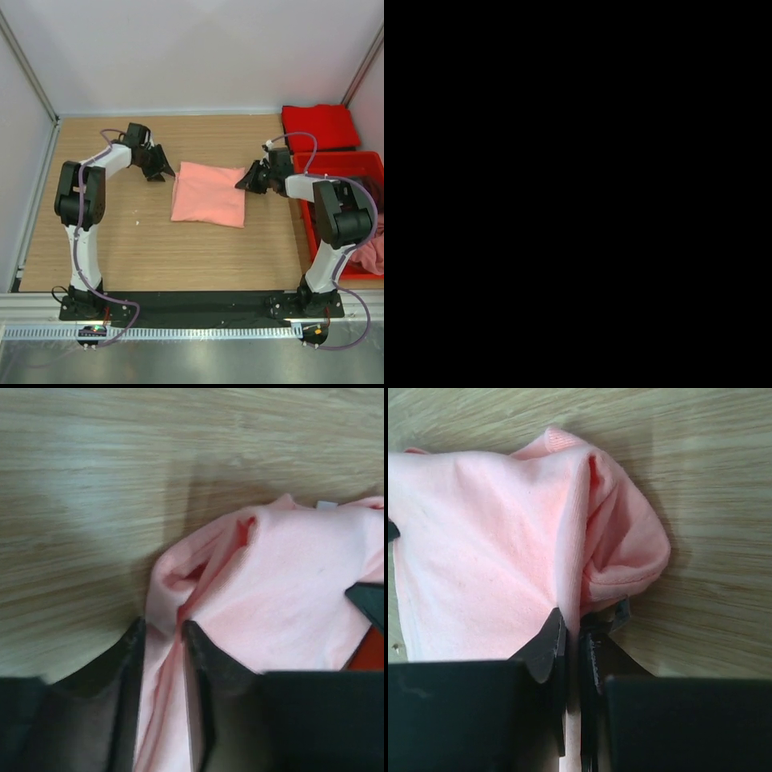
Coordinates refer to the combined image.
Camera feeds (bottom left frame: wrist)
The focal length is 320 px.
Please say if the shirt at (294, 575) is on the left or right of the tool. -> right
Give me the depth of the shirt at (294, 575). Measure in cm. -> 17.7
